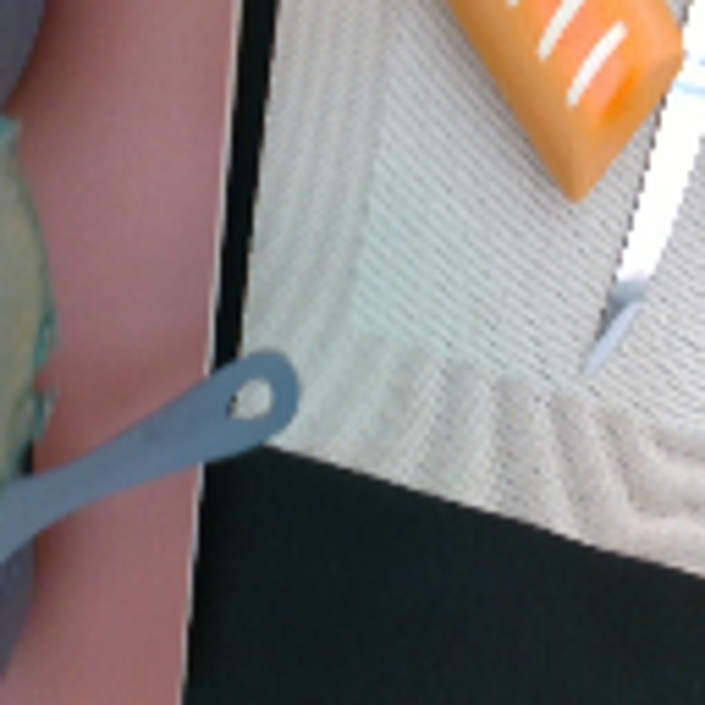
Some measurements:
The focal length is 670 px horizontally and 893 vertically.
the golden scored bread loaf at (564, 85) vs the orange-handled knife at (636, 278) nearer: the golden scored bread loaf
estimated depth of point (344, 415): 0.268 m
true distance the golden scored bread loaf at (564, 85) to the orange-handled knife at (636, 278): 0.077 m
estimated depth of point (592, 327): 0.263 m
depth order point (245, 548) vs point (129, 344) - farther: point (245, 548)
